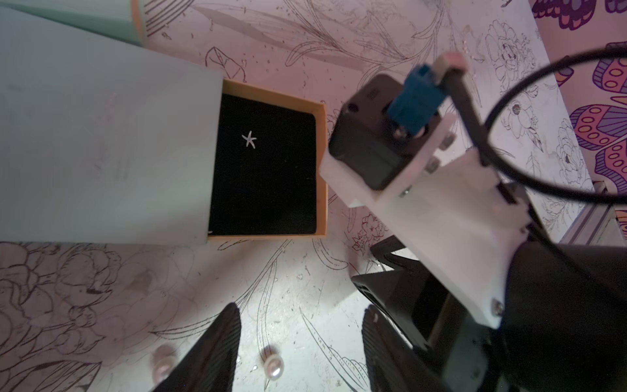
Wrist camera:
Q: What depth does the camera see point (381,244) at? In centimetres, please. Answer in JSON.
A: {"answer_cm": 19}
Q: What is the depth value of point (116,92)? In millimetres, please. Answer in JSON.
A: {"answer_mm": 106}
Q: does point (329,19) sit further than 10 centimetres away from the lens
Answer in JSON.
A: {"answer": true}
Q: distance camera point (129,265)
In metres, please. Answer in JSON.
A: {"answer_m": 0.13}
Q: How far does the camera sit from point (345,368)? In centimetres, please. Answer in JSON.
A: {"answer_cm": 18}
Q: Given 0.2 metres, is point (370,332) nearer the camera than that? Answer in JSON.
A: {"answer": true}
